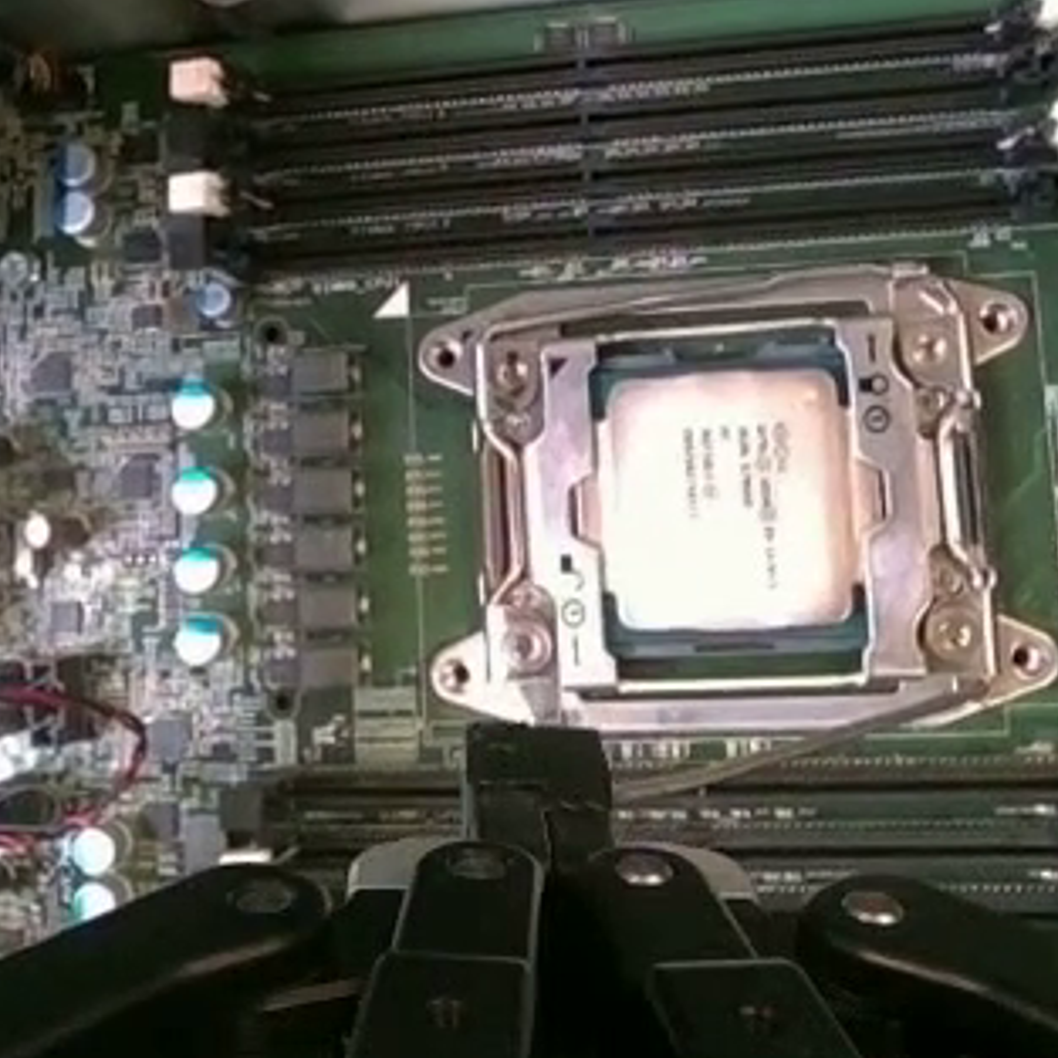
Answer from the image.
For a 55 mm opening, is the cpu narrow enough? Yes
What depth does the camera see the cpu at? 220 mm
